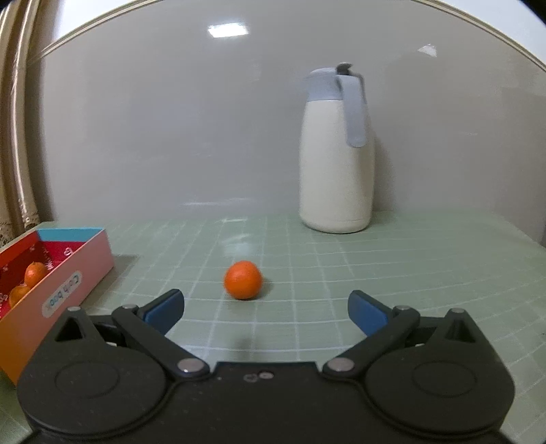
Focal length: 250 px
Of the grey lid and the loose orange, the lower depth value goes to the loose orange.
Measured across, the loose orange comes to 4 cm.
As the crow flies, the loose orange at x=243, y=280 to the grey lid at x=324, y=86 is 29 cm.
